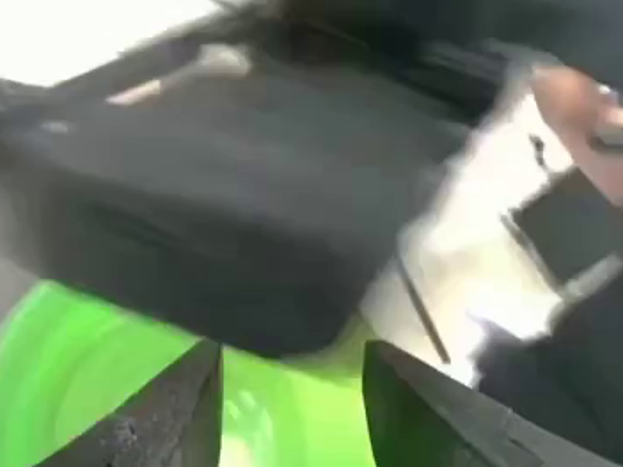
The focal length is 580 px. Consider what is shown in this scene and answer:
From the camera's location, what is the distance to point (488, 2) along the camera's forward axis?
0.399 ft

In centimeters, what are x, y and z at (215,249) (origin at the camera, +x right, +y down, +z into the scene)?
(-1.2, 0.2, 7.2)

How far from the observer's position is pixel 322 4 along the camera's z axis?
0.396 ft

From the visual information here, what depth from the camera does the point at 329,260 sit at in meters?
0.070

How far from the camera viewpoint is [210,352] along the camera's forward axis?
0.095 m

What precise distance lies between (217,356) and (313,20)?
7.2 centimetres

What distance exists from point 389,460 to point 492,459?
0.031 m

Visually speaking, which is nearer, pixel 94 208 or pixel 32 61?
pixel 94 208

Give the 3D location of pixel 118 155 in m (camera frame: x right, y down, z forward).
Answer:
(-0.026, -0.010, 0.075)

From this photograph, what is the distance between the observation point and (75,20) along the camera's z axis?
2.142 feet

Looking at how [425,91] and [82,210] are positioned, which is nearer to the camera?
[82,210]

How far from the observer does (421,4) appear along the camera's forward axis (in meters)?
0.119

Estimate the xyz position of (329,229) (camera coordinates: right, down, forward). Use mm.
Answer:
(2, 0, 70)

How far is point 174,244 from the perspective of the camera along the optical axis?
7.3 centimetres

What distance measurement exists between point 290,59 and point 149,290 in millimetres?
64

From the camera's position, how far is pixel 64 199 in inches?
2.96

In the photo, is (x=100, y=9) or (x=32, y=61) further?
(x=100, y=9)

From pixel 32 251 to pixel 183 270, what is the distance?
1.01 inches

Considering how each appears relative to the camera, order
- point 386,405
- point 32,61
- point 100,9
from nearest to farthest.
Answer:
point 386,405
point 32,61
point 100,9

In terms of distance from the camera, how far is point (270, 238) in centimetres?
7.0

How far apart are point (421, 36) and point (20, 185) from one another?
0.084 m

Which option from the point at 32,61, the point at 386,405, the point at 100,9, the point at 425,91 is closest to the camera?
the point at 386,405

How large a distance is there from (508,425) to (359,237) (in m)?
0.030
